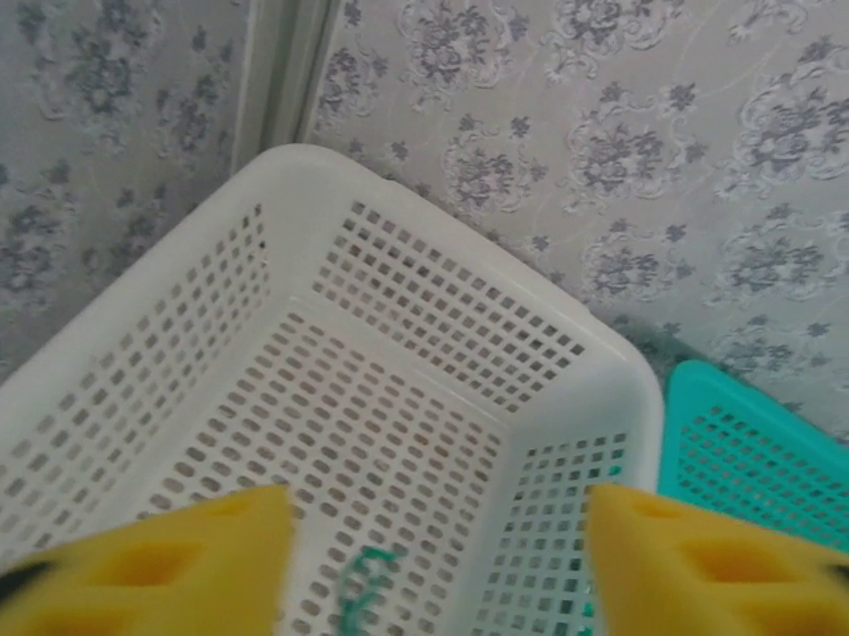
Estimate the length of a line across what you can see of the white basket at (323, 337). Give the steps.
Physical span ≈ 27.8 cm
Opposite edges: (63, 331), (654, 479)
Span in the image = √((654 - 63)² + (479 - 331)²) = 609 px
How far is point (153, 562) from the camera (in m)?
0.073
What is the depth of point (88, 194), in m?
0.231
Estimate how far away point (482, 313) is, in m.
0.322
